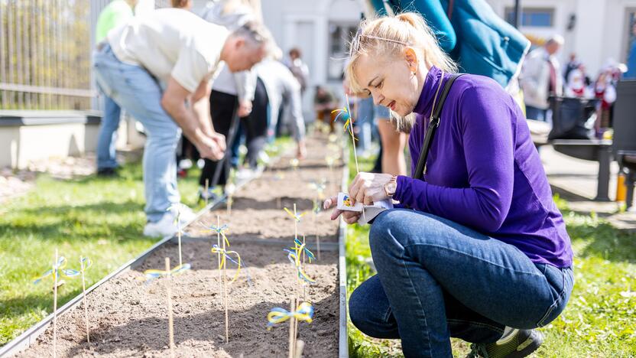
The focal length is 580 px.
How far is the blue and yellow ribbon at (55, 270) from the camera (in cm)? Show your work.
Opposite edges: (35, 284), (64, 256)
Physical span ≈ 13.8 cm
Span in the image = √((64 - 35)² + (284 - 256)²) = 40 px
Distance = focal length · physical span / span in the image = 580 · 13.8 / 40 = 200.1 cm
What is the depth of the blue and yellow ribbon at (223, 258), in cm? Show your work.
Opposite edges: (214, 244), (235, 281)
Physical span ≈ 16.4 cm
Span in the image = √((235 - 214)² + (281 - 244)²) = 43 px
Distance = focal length · physical span / span in the image = 580 · 16.4 / 43 = 221.2 cm
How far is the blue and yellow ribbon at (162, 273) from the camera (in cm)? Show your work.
Opposite edges: (145, 276), (191, 264)
Physical span ≈ 15.0 cm
Span in the image = √((191 - 145)² + (276 - 264)²) = 48 px
Distance = focal length · physical span / span in the image = 580 · 15.0 / 48 = 181.2 cm
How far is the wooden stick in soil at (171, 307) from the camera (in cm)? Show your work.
Opposite edges: (167, 257), (172, 357)
Physical span ≈ 30.5 cm
Span in the image = √((172 - 167)² + (357 - 257)²) = 100 px
Distance = focal length · physical span / span in the image = 580 · 30.5 / 100 = 176.9 cm
